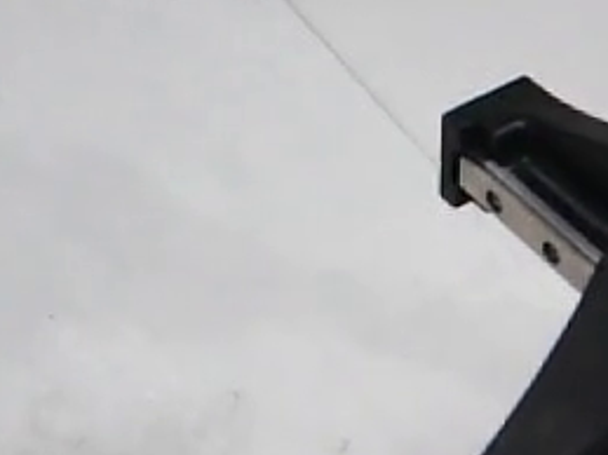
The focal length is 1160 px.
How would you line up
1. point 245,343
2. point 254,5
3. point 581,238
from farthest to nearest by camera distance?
point 254,5, point 245,343, point 581,238

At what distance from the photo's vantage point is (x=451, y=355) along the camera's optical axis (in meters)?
0.70

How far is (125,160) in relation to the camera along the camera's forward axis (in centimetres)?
66.4

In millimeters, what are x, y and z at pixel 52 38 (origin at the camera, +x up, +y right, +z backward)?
(109, -143, -712)

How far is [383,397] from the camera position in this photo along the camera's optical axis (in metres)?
0.63

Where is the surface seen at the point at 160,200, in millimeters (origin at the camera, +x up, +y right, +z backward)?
(14, -77, -654)

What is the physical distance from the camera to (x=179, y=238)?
2.097ft

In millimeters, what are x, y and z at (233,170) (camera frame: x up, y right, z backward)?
(34, -42, -717)

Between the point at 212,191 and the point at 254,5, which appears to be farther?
the point at 254,5

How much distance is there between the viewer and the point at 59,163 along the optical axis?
0.63 metres

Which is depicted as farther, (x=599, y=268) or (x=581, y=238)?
(x=581, y=238)

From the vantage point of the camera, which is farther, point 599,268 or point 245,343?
point 245,343

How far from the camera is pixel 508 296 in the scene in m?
0.79

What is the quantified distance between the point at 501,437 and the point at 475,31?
2.348 ft

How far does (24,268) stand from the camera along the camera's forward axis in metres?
0.56

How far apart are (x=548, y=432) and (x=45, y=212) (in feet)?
1.59

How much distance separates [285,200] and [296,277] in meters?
0.07

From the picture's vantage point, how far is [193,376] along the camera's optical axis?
566 millimetres

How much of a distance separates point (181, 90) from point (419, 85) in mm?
202

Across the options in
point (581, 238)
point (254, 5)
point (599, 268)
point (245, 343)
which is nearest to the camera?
point (599, 268)

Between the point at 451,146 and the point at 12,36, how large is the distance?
533 mm

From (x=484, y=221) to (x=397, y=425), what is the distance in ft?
0.90

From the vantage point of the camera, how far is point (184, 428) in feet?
1.76
